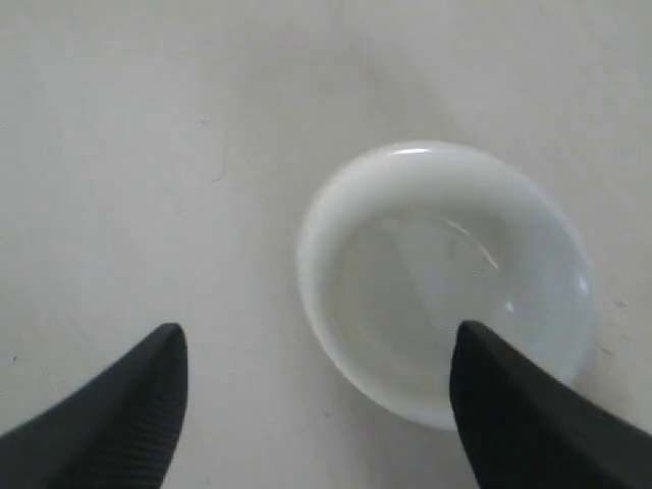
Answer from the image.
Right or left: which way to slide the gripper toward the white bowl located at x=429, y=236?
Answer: Going by the photo, right.
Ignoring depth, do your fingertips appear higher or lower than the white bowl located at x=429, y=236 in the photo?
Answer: In the photo, the fingertips appear lower than the white bowl located at x=429, y=236.
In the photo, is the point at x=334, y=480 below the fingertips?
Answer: Yes.
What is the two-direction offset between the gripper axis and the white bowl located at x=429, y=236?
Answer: Move 2.4 inches right and 1.3 inches down.
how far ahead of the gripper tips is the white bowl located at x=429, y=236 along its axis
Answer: 6.2 inches ahead.
